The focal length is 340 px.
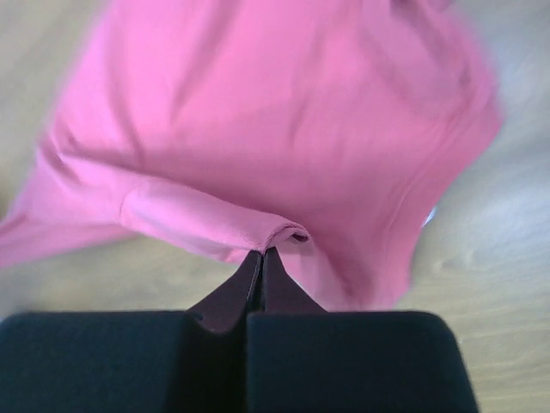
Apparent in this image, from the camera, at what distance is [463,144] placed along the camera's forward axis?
249 millimetres

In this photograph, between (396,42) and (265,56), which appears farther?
(265,56)

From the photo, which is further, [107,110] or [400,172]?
[107,110]

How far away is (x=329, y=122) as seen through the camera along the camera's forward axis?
285 millimetres

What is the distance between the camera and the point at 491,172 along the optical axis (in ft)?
0.82

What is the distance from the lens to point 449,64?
24.1 centimetres

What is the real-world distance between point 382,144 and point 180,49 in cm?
21.2

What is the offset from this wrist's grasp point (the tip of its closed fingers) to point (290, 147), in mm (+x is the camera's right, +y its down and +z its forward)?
(18, -74, 155)

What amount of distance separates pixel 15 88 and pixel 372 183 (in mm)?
467

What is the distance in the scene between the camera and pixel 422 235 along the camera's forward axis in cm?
27.9

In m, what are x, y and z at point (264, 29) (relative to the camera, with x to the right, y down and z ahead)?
(-0.011, -0.153, 0.288)

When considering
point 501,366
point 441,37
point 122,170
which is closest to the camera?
point 441,37

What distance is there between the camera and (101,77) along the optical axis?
0.37 metres

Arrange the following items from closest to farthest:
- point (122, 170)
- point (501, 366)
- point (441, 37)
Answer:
point (441, 37) < point (501, 366) < point (122, 170)

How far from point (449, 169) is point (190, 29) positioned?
0.26 m

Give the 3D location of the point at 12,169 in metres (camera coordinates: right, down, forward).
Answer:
(-0.374, -0.055, 0.470)

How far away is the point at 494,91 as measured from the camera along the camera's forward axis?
23.9 centimetres

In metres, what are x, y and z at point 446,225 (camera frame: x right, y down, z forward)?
(0.136, 0.014, 0.271)

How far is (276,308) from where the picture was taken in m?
0.08

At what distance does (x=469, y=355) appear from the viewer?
284mm

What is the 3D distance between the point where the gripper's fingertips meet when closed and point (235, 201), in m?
0.19

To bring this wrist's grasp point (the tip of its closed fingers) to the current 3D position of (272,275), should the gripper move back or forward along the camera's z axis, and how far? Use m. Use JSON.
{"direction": "back", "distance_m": 0.042}

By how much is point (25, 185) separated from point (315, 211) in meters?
0.40

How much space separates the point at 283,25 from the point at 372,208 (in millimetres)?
171

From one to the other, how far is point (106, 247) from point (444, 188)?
1.292ft

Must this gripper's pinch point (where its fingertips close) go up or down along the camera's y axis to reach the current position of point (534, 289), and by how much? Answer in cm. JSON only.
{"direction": "down", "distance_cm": 4.3}

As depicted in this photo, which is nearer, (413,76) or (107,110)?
(413,76)
